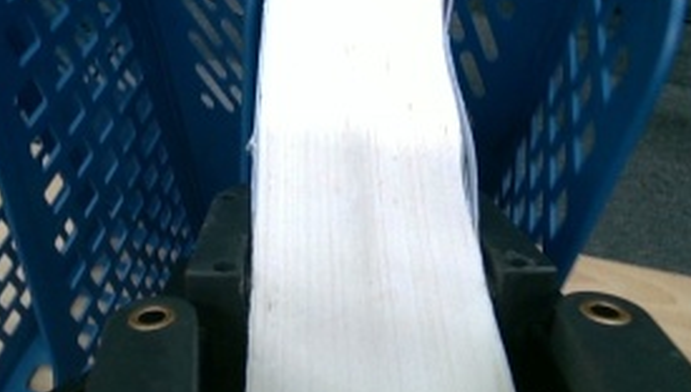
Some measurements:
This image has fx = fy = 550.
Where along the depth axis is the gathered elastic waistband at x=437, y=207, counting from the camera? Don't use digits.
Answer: Not in view
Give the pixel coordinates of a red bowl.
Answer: Can't see any red bowl
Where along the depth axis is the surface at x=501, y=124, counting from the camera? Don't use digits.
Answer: Nine inches
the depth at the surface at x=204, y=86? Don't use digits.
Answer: Ten inches
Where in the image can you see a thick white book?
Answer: x=360, y=134
